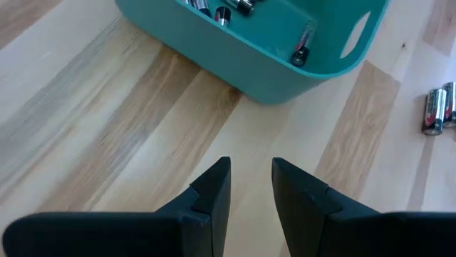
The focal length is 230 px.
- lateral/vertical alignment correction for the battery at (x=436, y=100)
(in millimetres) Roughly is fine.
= 196 right, 6 up
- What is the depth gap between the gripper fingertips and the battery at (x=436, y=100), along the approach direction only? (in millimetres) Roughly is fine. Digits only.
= 130
